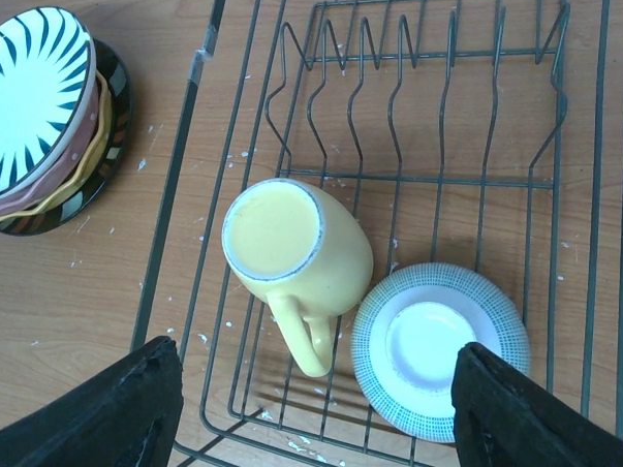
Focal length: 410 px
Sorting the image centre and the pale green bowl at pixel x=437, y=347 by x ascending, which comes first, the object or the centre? the centre
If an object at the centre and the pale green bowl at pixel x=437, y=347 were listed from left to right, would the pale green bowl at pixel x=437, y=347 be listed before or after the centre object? after
